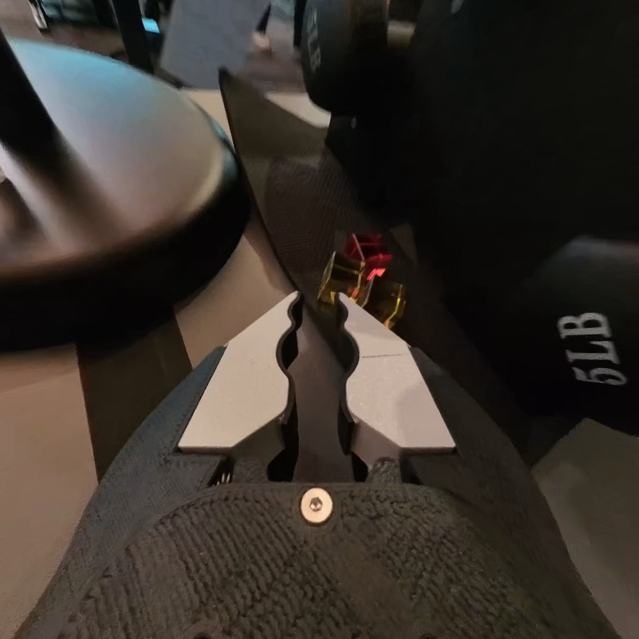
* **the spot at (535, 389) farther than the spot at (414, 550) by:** 5 in
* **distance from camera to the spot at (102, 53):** 57 in
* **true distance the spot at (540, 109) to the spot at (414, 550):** 8 in
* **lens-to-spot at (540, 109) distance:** 5 in
